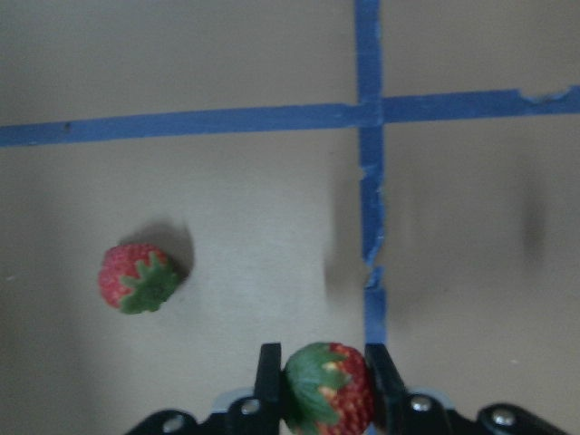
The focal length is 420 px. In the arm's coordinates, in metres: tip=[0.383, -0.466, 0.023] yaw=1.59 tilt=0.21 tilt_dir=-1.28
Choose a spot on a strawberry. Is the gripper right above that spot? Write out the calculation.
Strawberry: at (327, 390)
Spot straight below the gripper: (323, 370)
Error right in the picture ≈ 0.005 m
Error up in the picture ≈ 0.013 m (as if seen from straight overhead; perspective puts the point's pixel below the landing spot)
Picture right, in the arm's axes = (cos(yaw), sin(yaw)) = (cos(1.59), sin(1.59)) = (-0.019, 1.000)
Picture up, in the arm's axes = (-sin(yaw), cos(yaw)) = (-1.000, -0.019)
Move = error right × picture right + error up × picture up = 0.005 × (-0.019, 1.000) + 0.013 × (-1.000, -0.019) = (-0.013, 0.005) m
Goal = tip + move = (0.383, -0.466) + (-0.013, 0.005) = (0.370, -0.461) m
Distance to move = √((-0.013)² + 0.005²) = 0.014 m
Lined up (within 0.02 m)? 0.014 < 0.02, so yes
